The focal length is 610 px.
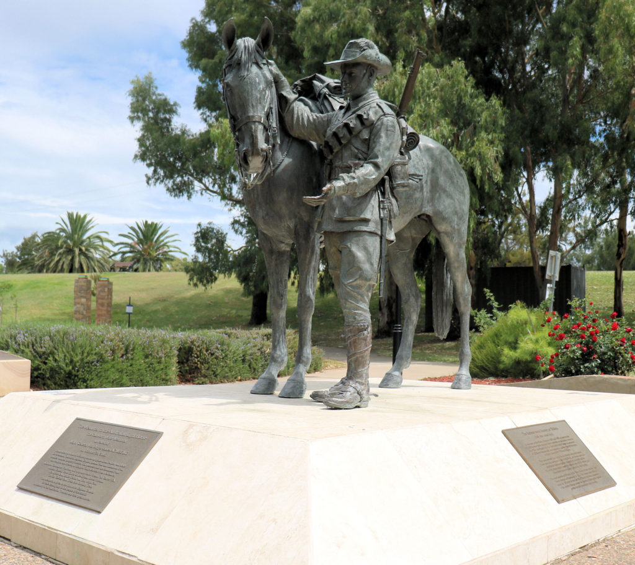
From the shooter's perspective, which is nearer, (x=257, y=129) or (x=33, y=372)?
(x=257, y=129)

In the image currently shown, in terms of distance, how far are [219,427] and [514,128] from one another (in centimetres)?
1663

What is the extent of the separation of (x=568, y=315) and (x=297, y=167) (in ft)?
24.2

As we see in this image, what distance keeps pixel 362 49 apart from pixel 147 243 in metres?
56.2

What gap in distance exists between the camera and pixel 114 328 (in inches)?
372

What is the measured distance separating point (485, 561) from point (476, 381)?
8330 millimetres

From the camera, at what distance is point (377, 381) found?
6.11 meters

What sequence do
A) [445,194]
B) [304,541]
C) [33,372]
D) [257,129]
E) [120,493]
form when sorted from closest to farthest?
[304,541]
[120,493]
[257,129]
[445,194]
[33,372]

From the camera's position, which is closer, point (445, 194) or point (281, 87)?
point (281, 87)

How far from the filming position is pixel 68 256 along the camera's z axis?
1955 inches

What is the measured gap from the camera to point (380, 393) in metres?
5.00

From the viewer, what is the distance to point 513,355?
1084cm

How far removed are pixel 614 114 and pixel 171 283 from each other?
26410 millimetres

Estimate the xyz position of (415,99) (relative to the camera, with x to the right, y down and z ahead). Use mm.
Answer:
(2480, -4654, 15516)

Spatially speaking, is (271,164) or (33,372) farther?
(33,372)

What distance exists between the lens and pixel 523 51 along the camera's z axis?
18.9 metres

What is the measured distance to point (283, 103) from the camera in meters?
4.20

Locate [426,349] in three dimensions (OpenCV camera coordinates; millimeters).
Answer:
(3326, 2037, 18672)

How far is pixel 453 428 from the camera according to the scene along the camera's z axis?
323 cm

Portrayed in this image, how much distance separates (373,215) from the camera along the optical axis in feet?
13.1

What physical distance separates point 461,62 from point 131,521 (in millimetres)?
16391

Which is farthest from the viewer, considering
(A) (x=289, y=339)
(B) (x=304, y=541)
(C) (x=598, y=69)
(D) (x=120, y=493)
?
(C) (x=598, y=69)

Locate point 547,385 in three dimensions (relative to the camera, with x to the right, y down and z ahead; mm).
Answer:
(3176, 1415, 8422)
